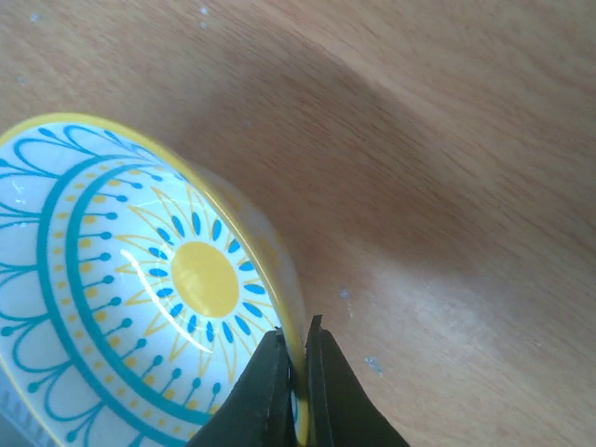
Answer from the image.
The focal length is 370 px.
Please determine whether the surface at (430, 352) is closer to the camera than the surface at (595, 278). Write 1 for yes and 0 for no.
=> 0
How much further from the lens than the surface at (291, 154) is the surface at (192, 303)? Reply in plain English.
=> The surface at (192, 303) is farther by 2.3cm.
Could you work out the distance between the surface at (192, 303) and the surface at (291, 154)? Reply in plain English.
=> About 7.2cm.
The surface at (194, 227) vs the surface at (544, 20), which is nearer the lens? Reply in plain English.
=> It's the surface at (544, 20).
Does the gap between the lens and the surface at (442, 327) exceed 7cm? Write 1 for yes and 0 for no.
=> 1
